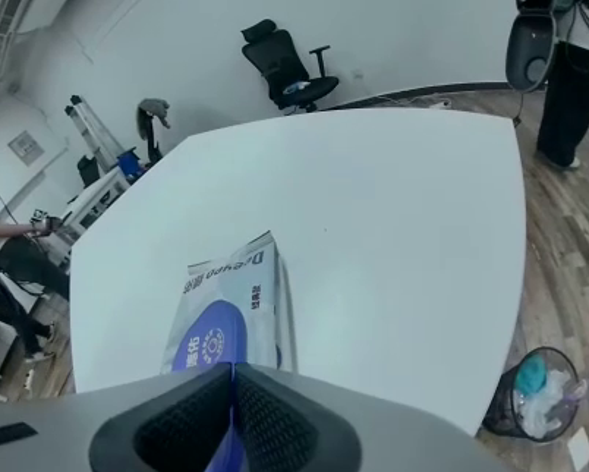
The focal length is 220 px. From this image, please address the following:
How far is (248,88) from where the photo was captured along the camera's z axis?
85.69 inches

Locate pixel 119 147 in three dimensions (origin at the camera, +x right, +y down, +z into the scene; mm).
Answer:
(-2582, -1450, 2586)

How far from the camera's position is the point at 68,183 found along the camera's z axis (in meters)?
2.445

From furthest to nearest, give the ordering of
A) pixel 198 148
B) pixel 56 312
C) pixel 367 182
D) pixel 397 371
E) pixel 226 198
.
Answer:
1. pixel 56 312
2. pixel 198 148
3. pixel 226 198
4. pixel 367 182
5. pixel 397 371

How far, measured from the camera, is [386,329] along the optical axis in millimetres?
144

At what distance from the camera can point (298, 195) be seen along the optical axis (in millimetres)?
275

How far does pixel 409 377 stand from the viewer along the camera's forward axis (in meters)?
0.119

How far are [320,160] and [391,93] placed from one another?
2.519 metres

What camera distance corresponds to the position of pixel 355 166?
0.282m

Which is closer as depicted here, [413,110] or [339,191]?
[339,191]

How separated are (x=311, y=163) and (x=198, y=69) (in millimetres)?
2610

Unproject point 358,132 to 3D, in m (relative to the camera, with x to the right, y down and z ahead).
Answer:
(0.103, -0.159, 0.338)

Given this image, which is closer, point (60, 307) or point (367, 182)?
point (367, 182)

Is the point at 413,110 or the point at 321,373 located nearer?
the point at 321,373

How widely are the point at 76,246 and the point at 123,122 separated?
118.26 inches

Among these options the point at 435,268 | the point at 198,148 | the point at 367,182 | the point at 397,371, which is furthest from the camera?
the point at 198,148

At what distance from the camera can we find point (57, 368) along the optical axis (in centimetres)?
100.3

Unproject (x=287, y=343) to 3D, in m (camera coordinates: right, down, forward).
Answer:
(-0.002, 0.078, 0.152)

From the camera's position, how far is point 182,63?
1.901 m

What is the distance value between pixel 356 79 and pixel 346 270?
8.483 feet

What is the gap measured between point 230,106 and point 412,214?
271.8 centimetres

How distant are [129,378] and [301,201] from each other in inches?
10.62

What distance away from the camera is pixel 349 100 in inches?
88.99
